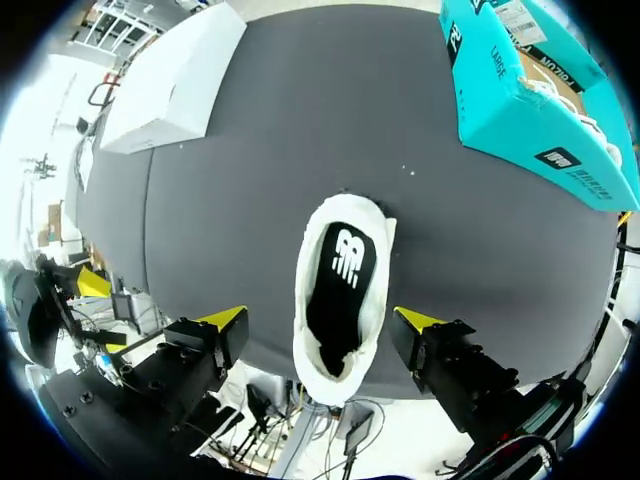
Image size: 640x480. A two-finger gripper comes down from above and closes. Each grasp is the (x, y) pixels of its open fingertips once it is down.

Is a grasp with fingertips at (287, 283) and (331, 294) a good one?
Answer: Yes

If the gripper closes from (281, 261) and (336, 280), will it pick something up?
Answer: Yes

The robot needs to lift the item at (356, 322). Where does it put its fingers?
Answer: [[299, 336], [380, 347]]

